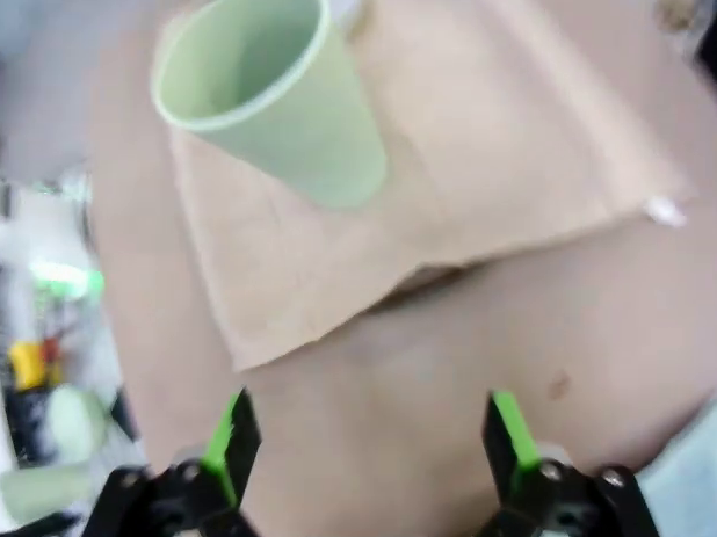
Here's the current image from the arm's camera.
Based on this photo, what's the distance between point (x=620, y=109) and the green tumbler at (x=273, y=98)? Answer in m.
They're about 0.254m apart.
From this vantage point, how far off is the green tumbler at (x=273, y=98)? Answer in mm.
Looks like 150mm.
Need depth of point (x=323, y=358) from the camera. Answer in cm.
29.5cm, roughly.
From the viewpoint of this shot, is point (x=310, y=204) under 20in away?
Yes.
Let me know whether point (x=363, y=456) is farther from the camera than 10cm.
Yes.
